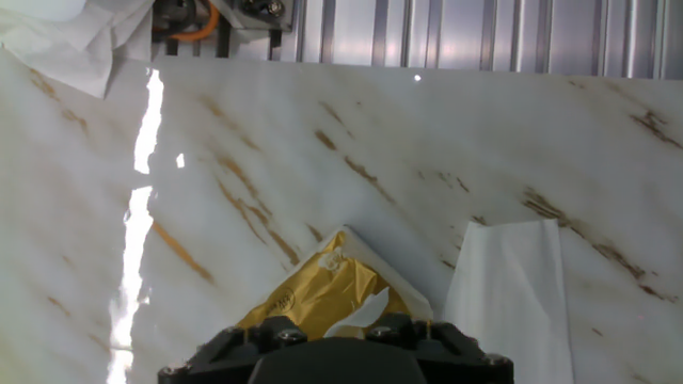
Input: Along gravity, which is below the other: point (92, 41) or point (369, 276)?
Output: Point (92, 41) is lower.
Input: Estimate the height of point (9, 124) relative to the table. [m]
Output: Its height is 0.00 metres.
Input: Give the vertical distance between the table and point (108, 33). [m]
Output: Its height is 0.02 metres.
